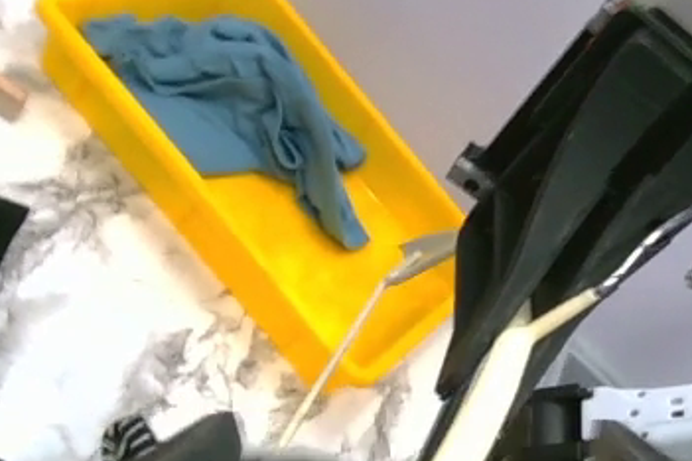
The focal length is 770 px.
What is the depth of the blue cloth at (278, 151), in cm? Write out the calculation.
Real span ~ 25.1 cm
Edges: (165, 18), (359, 247)
Apparent span = sqrt((359 - 165)**2 + (247 - 18)**2) = 300 px
Distance = focal length * real span / apparent span = 770 * 25.1 / 300 = 64.4 cm
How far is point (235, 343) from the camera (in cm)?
58.5
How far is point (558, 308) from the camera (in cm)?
23.3
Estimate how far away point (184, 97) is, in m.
0.649
